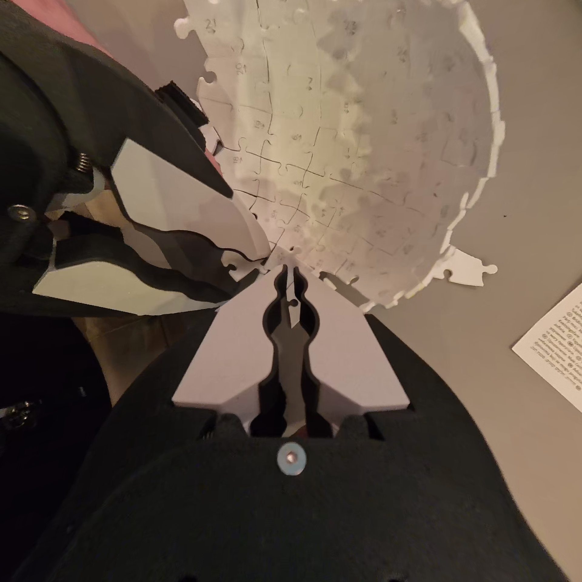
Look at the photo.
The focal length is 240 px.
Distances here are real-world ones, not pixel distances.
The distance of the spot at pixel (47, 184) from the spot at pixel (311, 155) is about 5 in.
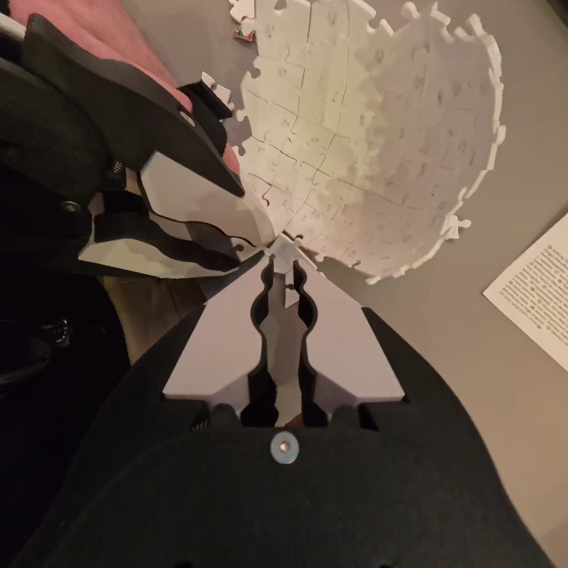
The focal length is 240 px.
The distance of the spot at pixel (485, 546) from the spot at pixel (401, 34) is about 7 in.
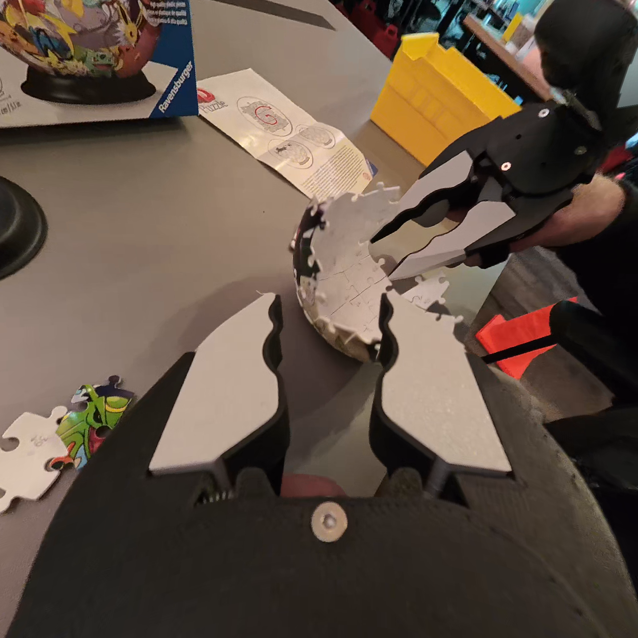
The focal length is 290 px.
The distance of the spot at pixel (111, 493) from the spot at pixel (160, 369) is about 5 in.
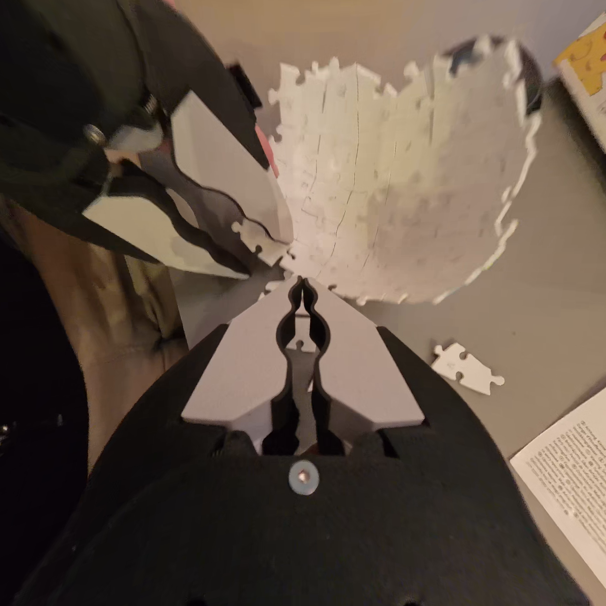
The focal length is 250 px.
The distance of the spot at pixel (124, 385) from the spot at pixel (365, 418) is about 8 in.
